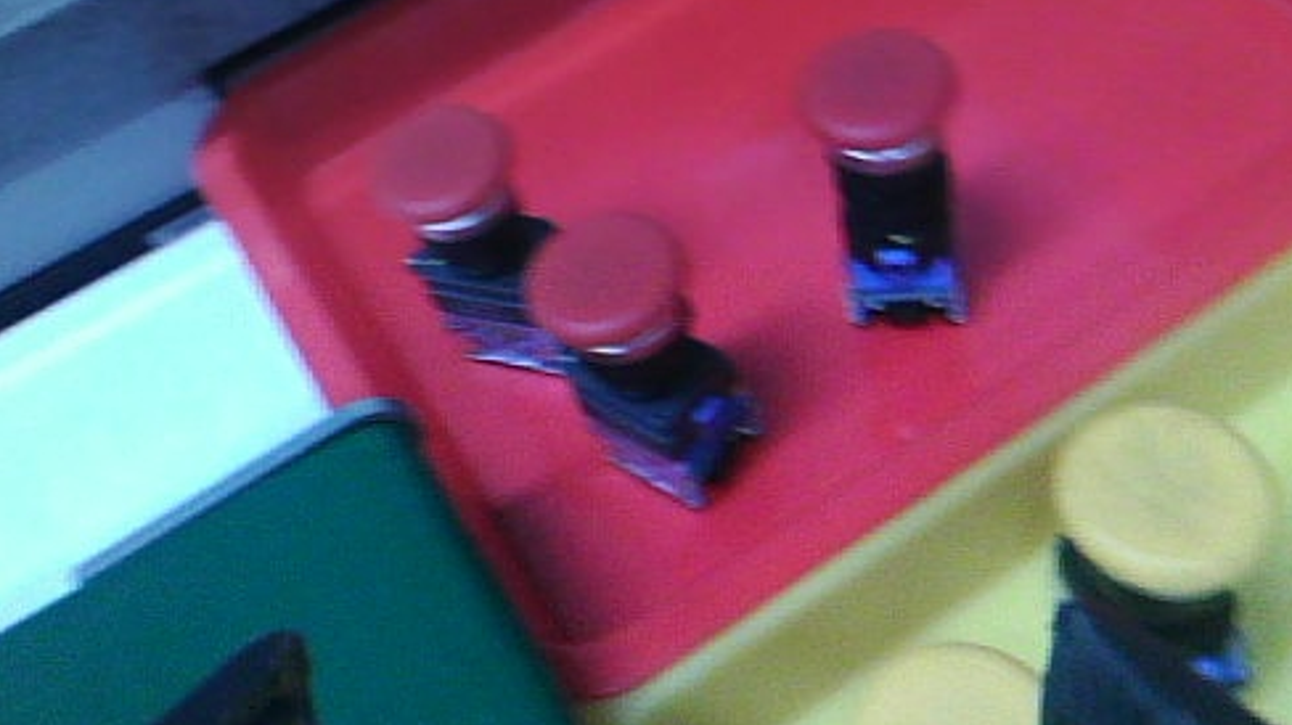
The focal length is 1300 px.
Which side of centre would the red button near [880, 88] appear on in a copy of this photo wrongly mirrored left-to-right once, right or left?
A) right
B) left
B)
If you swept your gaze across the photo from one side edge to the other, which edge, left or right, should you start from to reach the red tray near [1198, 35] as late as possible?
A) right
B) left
B)
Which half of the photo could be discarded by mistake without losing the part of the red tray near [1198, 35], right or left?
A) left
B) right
A)
